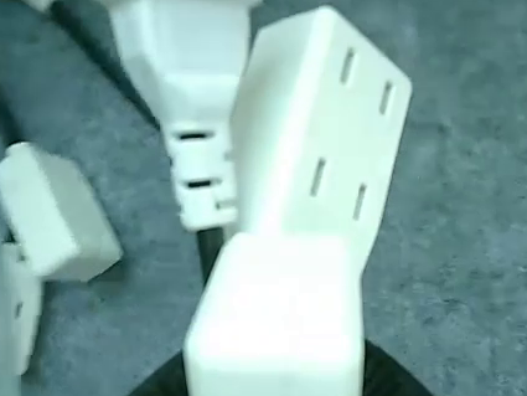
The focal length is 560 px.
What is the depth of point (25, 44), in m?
0.218
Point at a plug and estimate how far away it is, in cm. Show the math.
Pixel: (60, 226)
Edge pixels: (19, 144), (86, 280)
Apparent size = √((86 − 19)² + (280 − 144)²) = 152 px
Physical size ≈ 5.9 cm
Depth = focal length × physical size / apparent size = 560 × 5.9 / 152 = 21.7 cm
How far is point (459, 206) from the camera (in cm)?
19.9
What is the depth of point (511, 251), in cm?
19.8
